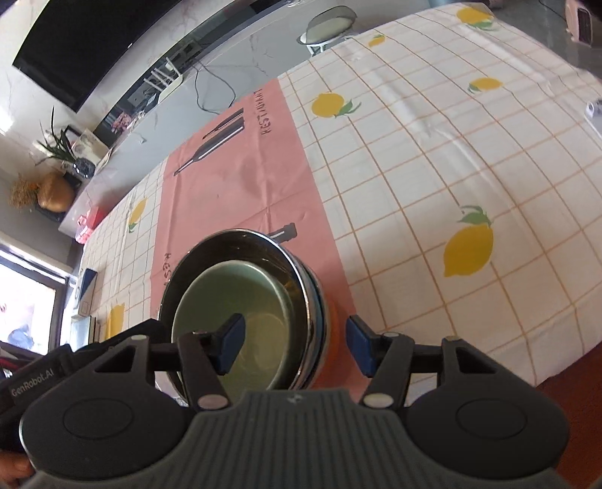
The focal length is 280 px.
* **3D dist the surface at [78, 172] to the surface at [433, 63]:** 210 centimeters
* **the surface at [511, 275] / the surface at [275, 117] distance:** 38 centimeters
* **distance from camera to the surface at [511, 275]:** 17 centimeters
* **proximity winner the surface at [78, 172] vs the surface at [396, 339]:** The surface at [396, 339]
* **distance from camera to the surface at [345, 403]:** 6 centimeters
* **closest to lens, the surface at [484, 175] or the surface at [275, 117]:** The surface at [484, 175]
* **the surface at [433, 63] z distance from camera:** 29 centimeters
